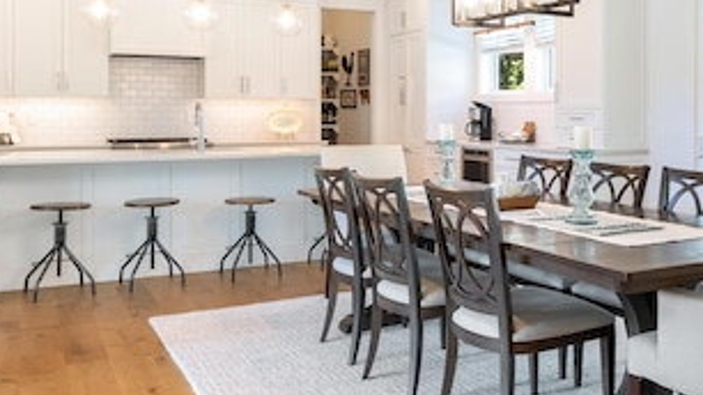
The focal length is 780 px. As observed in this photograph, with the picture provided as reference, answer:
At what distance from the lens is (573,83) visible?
573 centimetres

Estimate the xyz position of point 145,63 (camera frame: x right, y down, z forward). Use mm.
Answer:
(-1958, -1316, 7893)

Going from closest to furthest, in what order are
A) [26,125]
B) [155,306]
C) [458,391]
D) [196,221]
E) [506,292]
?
[506,292]
[458,391]
[155,306]
[196,221]
[26,125]

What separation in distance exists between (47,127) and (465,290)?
5913 millimetres

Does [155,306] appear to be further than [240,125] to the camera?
No

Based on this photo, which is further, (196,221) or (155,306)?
(196,221)

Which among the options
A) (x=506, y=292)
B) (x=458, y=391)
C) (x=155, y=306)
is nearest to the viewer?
(x=506, y=292)

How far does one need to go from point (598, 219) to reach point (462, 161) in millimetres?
4431

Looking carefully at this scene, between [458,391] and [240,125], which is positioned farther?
[240,125]

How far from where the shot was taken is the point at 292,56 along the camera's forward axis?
814 cm

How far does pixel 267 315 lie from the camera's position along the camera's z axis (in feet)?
15.2

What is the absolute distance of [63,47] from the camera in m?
7.40

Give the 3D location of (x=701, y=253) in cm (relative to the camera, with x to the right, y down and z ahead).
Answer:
(112, 18, 238)

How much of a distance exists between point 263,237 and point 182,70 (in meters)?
2.68

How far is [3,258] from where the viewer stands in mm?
5434

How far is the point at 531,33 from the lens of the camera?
7.07 metres

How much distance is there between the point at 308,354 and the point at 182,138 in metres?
4.58

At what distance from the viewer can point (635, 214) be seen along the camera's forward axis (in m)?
3.32

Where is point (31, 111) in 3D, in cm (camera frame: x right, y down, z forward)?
(-289, -81, 763)

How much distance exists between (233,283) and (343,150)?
53.0 inches

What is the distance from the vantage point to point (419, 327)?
10.3 feet

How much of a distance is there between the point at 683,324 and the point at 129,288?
13.3 feet

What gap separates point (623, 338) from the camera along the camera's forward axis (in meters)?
3.90
